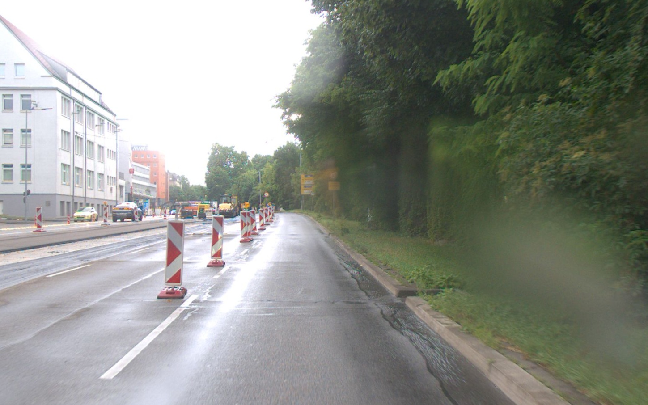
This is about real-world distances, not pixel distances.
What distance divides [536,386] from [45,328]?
241 inches

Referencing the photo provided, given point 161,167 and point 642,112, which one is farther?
point 161,167

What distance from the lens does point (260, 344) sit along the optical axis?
26.7 feet

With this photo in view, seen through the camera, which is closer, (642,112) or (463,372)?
(463,372)

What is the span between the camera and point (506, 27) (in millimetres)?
11818

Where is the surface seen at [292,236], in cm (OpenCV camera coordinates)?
(-153, 156, 3453)

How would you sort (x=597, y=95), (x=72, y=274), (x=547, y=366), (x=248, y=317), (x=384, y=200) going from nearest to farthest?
(x=547, y=366) < (x=597, y=95) < (x=248, y=317) < (x=72, y=274) < (x=384, y=200)

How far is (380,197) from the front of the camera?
109 ft

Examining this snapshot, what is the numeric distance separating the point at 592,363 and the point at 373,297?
6.58 m

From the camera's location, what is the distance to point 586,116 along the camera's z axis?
996 cm

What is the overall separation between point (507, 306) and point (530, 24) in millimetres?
4527

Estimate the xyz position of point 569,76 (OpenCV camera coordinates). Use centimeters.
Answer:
(404, -198, 1195)

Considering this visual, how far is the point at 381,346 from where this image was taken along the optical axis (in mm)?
8086

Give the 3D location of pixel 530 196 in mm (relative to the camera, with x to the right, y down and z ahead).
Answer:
(2795, -77, 9810)

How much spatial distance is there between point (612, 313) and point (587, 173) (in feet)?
6.00

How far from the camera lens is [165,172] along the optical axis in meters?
12.5

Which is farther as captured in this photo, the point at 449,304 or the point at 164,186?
the point at 164,186

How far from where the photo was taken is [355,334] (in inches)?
351

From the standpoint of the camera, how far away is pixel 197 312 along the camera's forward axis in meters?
10.6

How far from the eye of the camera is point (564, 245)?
9.42m

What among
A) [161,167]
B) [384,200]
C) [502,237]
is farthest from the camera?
[384,200]

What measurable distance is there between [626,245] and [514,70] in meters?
3.70

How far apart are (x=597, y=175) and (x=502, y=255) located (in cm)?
894
